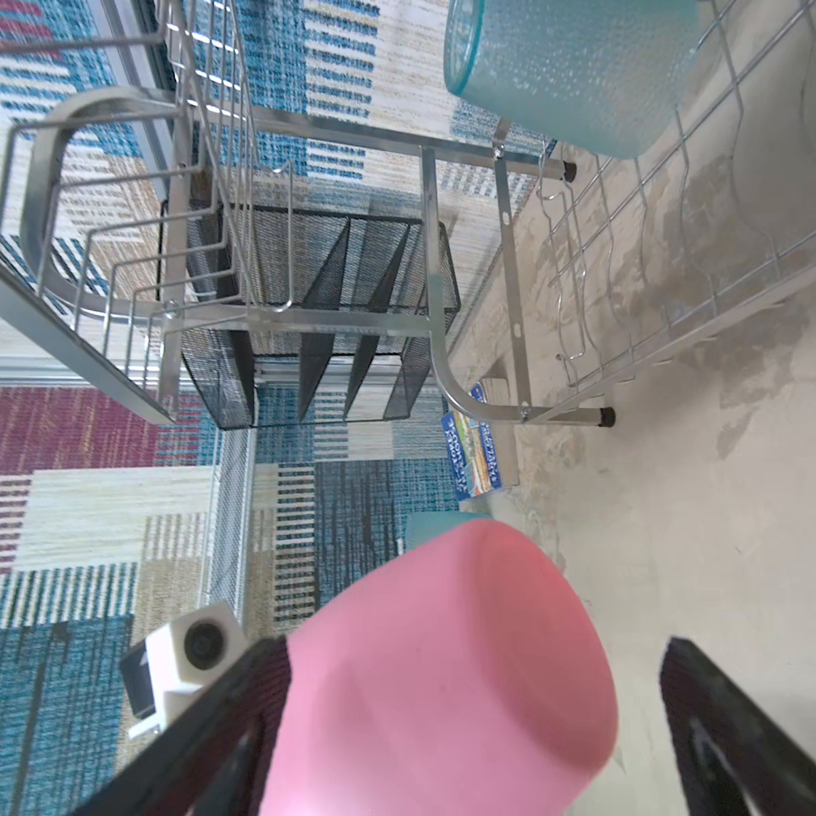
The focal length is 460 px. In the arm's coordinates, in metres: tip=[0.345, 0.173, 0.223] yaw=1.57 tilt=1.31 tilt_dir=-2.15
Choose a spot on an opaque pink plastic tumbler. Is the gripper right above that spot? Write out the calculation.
Opaque pink plastic tumbler: pixel (451, 704)
Spot straight below the gripper: (468, 666)
Offset right in the image ≈ -0.002 m
Offset up in the image ≈ -0.007 m
Image right, in the arm's axes = (cos(yaw), sin(yaw)) = (cos(1.57), sin(1.57)) = (0.001, 1.000)
Image up, in the arm's axes = (-sin(yaw), cos(yaw)) = (-1.000, 0.001)
Move = offset right × image right + offset up × image up = -0.002 × (0.001, 1.000) + (-0.007) × (-1.000, 0.001) = (0.007, -0.002) m
Target = tip + move = (0.345, 0.173) + (0.007, -0.002) = (0.352, 0.171) m
Length of the move = √(0.007² + (-0.002)²) = 0.007 m
Lined up (within 0.02 m)? 0.007 < 0.02, so yes
